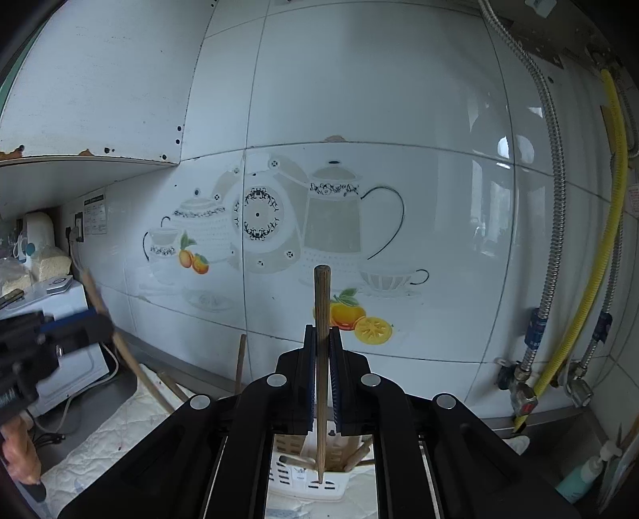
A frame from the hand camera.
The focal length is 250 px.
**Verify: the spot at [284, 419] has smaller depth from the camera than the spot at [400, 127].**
yep

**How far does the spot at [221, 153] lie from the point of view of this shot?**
The camera is 287 millimetres from the spot at [221, 153].

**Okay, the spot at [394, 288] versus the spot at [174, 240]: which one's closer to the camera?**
The spot at [394, 288] is nearer the lens.

